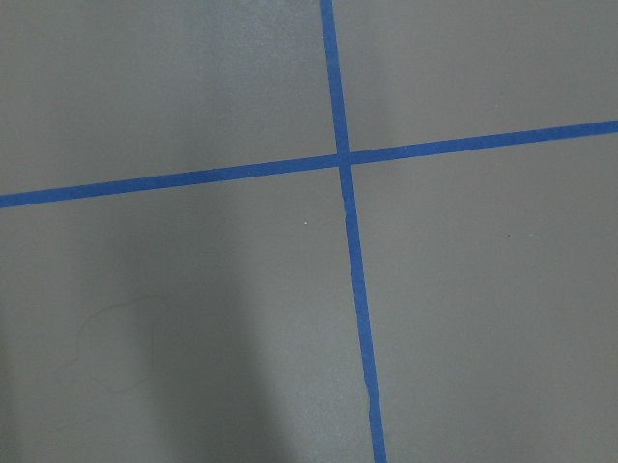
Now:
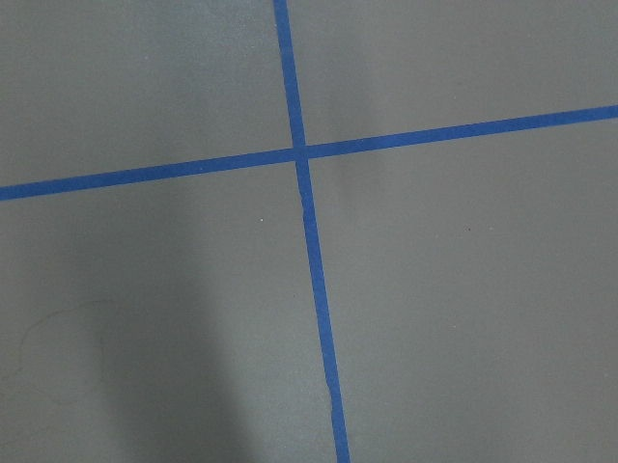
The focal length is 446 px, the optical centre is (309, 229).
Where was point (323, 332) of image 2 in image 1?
[362, 332]
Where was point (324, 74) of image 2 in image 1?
[369, 83]
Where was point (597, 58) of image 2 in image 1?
out of view
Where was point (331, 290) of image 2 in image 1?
[371, 292]
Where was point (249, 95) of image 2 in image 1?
[296, 103]
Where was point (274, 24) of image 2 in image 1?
[322, 36]
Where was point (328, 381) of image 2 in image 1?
[367, 381]
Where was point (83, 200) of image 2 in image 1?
[139, 201]
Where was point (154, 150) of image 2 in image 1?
[206, 155]
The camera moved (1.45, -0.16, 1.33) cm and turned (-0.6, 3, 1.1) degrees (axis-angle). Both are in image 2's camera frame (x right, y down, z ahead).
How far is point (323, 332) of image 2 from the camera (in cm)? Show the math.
Same point in image 1: (362, 332)
Lens distortion: small
Without the rotation = (362, 332) rotated by (0.6, -3, -1.1) degrees = (340, 326)
Disparity in x = 340 - 323 = 17 px
Pixels from centre = 340 - 309 = 31 px
Depth = (focal length * move right - pixels from centre * move ahead) / disparity = (446 * 1.45 - 31 * 1.33) / 17 = (646.7 - 41.23) / 17 = 605.47 / 17 = 35.6 cm
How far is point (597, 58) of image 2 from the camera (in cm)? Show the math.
Same point in image 1: out of view, so can't triangulate
Depth by eye ~ 35.4 cm
